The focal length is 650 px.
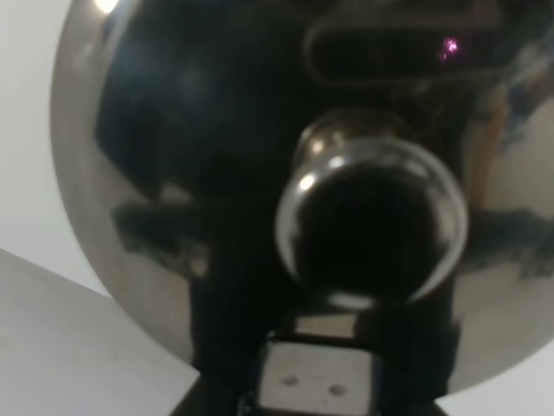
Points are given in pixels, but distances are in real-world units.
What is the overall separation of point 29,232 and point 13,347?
81mm

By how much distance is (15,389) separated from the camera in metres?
0.418

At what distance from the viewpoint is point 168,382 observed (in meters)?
0.446

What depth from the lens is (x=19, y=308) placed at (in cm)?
43.9

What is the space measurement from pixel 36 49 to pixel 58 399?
24.4cm

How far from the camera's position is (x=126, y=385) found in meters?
0.438

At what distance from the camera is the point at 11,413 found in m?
0.411

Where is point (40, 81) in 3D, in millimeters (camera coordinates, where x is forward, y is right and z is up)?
(285, -102, 55)

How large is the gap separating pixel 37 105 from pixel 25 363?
200 mm

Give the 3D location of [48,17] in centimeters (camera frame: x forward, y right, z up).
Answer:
(25.2, -8.7, 7.3)

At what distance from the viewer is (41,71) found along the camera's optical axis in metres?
0.280

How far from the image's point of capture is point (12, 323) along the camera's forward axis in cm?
43.3

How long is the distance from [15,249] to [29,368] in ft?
0.250

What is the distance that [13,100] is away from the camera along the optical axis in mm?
304

